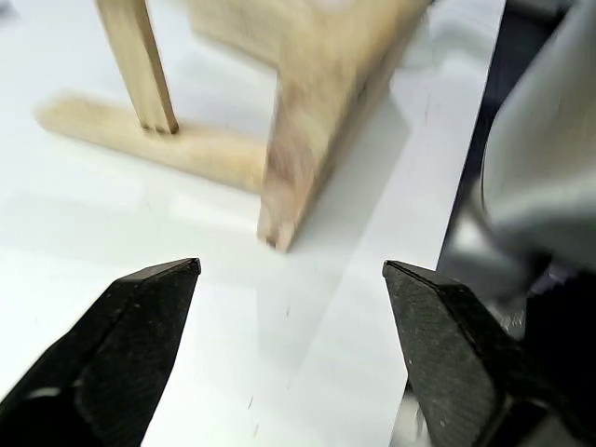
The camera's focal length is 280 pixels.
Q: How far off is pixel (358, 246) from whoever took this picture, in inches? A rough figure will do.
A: 9 in
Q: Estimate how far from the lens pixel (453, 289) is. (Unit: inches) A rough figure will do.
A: 3 in
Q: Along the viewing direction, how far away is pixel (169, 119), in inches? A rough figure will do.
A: 8 in
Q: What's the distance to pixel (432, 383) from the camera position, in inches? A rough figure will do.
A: 3 in
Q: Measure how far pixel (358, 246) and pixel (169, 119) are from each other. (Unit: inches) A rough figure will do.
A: 7 in
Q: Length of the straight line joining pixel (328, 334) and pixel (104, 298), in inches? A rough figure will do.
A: 6 in
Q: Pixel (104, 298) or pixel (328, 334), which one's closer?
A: Pixel (104, 298)
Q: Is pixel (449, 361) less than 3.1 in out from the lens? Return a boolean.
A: True
